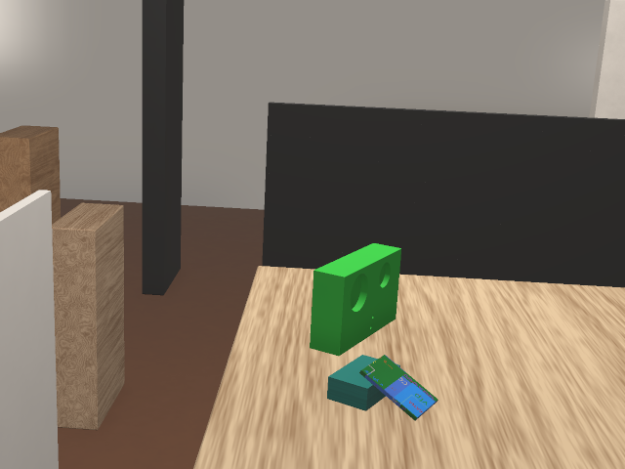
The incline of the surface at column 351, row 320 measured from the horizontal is 90 deg.
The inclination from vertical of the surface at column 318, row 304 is 0 deg.
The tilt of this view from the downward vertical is 75 deg.
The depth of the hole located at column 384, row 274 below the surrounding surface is 0.3 inches.
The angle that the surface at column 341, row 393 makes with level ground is 90 deg.
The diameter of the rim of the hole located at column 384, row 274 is 1.4 inches.
